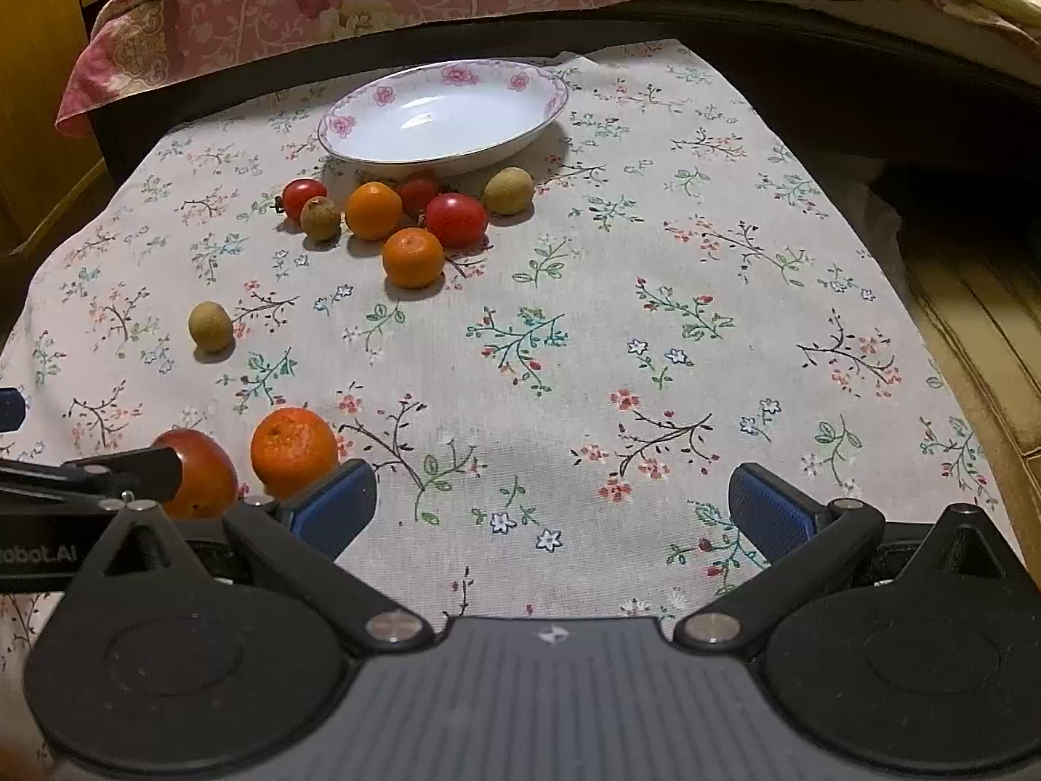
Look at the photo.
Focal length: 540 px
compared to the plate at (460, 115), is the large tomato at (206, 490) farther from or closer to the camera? closer
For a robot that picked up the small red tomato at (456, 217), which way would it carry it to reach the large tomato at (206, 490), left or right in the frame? left
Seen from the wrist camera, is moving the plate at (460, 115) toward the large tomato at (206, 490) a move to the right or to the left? left
